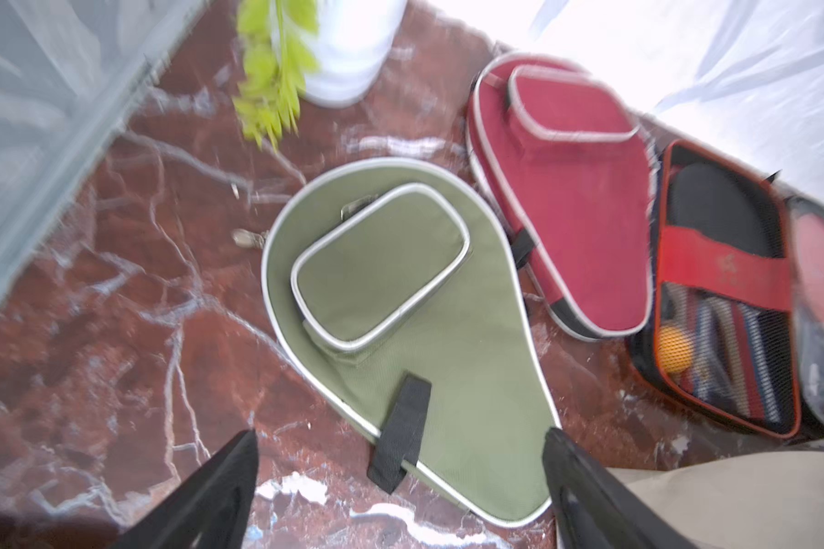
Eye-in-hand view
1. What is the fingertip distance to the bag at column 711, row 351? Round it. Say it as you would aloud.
thirty-five centimetres
